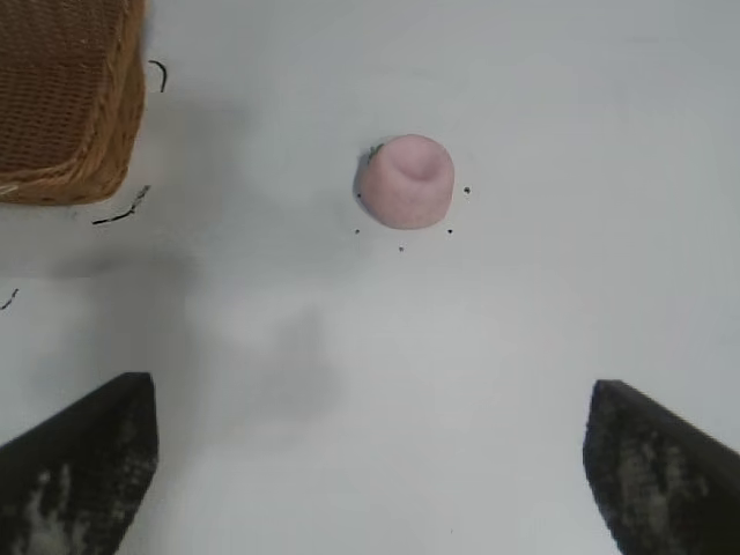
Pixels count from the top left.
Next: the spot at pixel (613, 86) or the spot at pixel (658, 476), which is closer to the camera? the spot at pixel (658, 476)
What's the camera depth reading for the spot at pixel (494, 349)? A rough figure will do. 38 centimetres
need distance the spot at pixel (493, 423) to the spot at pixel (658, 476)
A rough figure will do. 27 centimetres
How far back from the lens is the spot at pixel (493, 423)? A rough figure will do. 36 centimetres
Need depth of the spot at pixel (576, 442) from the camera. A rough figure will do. 35 centimetres
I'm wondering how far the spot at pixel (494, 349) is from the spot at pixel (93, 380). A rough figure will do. 26 centimetres
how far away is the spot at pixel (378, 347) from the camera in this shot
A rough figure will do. 38 centimetres
